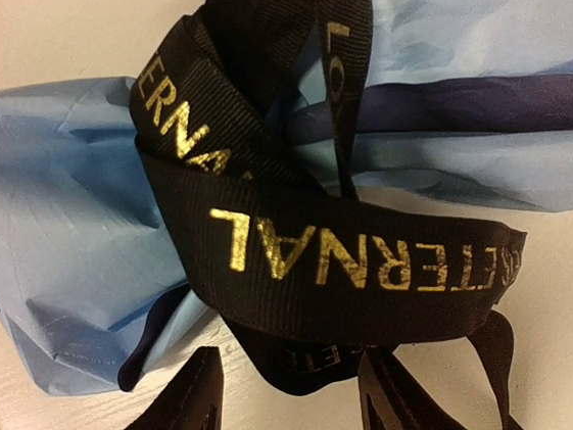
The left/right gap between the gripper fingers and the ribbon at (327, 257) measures 0.4 centimeters to the right.
